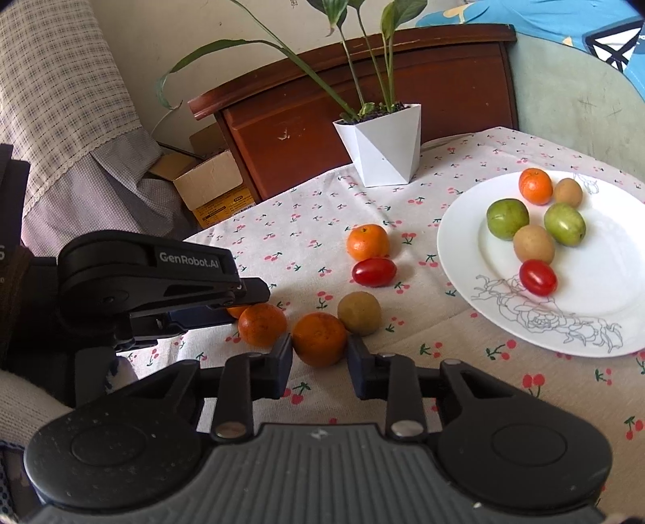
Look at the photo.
camera depth of pixel (430,229) (cm): 24.0
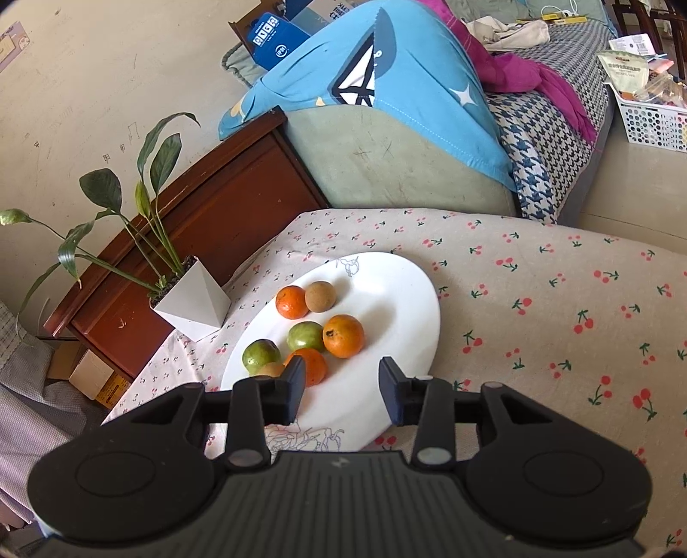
camera depth of pixel (111,244) (cm): 35.3
